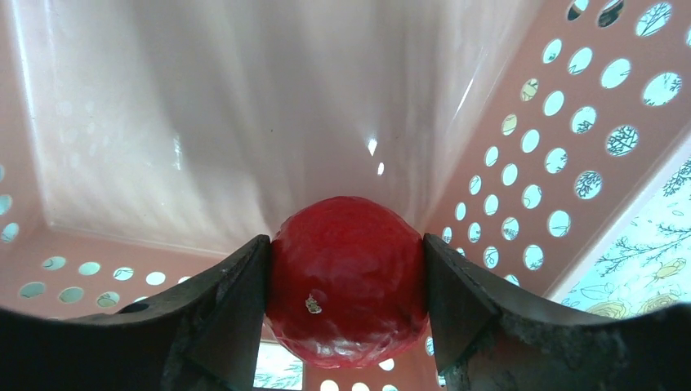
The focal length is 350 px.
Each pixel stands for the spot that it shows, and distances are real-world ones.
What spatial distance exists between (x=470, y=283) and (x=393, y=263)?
0.03 meters

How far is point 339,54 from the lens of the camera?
0.14 metres

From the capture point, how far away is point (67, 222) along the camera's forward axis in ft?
0.59

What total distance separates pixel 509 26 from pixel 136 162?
174 millimetres

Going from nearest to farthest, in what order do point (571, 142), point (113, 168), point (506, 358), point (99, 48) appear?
point (506, 358)
point (571, 142)
point (99, 48)
point (113, 168)

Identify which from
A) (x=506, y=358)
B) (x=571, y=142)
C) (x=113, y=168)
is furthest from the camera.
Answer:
(x=113, y=168)

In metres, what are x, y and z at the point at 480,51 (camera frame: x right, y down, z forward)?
(0.057, -0.061, 0.149)

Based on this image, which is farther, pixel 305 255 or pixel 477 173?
pixel 477 173

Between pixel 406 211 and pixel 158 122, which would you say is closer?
pixel 158 122

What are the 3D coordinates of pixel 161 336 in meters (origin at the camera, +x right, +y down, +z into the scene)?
(-0.032, 0.025, 0.061)

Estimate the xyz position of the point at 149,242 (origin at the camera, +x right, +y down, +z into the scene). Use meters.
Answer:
(-0.105, 0.025, 0.189)

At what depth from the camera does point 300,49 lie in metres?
0.14

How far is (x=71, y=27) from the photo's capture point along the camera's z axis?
13.3 centimetres

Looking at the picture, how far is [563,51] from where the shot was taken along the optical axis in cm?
12.6

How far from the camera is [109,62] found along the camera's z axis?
0.14 meters

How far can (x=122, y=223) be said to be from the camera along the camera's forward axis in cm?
18.2

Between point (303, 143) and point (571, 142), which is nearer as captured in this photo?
point (571, 142)

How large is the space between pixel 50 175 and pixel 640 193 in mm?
228

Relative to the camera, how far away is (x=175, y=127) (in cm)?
15.6

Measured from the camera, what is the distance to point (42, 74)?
5.56 inches

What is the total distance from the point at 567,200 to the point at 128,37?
16.8cm

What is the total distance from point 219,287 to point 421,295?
0.07m

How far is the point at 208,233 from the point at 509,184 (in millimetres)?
149
